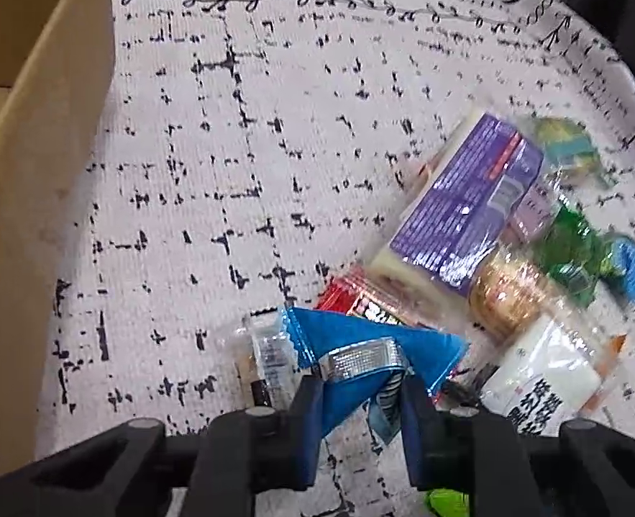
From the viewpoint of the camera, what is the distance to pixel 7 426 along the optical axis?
0.434 feet

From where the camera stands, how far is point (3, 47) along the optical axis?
0.207 metres

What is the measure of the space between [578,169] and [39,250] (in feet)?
0.980

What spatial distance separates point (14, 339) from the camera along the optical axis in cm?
14.0

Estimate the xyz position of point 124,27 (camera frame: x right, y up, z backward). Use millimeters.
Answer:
(-112, 131, -272)

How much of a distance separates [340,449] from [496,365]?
0.244 ft

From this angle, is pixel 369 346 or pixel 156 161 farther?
pixel 156 161

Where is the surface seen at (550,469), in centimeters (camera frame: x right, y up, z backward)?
(4.3, -4.0, -8.8)

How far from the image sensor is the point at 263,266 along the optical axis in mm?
236

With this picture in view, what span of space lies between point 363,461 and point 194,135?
0.172 metres

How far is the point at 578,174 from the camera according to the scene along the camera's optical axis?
31.3 centimetres

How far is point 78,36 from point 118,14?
126mm

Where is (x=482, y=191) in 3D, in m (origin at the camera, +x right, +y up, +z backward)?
(0.076, 0.031, -0.238)

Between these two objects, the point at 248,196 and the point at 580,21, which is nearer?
the point at 248,196

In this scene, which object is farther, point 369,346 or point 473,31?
point 473,31

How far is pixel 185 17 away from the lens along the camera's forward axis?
28.5 cm

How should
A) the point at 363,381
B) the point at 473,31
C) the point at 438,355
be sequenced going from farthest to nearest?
the point at 473,31, the point at 438,355, the point at 363,381

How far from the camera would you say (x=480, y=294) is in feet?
0.811

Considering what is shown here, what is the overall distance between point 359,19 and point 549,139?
145 millimetres

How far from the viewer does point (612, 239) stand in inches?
11.24

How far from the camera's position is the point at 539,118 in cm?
32.2

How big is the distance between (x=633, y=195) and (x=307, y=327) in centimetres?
29.4

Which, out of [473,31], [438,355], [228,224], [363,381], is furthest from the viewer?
[473,31]
